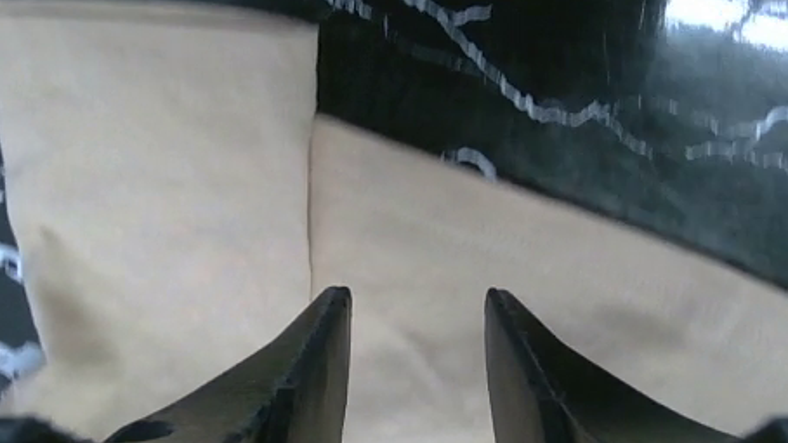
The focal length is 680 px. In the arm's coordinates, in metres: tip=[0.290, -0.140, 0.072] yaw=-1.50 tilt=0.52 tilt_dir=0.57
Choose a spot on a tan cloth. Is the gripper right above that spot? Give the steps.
Tan cloth: at (407, 228)
Where the gripper would land: (469, 203)
Offset right in the image: about -0.020 m
Offset up in the image: about -0.010 m
Image right, in the arm's axes = (cos(yaw), sin(yaw)) = (cos(-1.50), sin(-1.50)) = (0.071, -0.997)
Image up, in the arm's axes = (-sin(yaw), cos(yaw)) = (0.997, 0.071)
Move = offset right * image right + offset up * image up = -0.020 * (0.071, -0.997) + (-0.010) * (0.997, 0.071) = (-0.011, 0.019) m
Goal = tip + move = (0.290, -0.140) + (-0.011, 0.019) = (0.279, -0.121) m
Length of the move = sqrt((-0.011)^2 + 0.019^2) = 0.022 m
Lined up (within 0.02 m)? 0.022 >= 0.02, so no
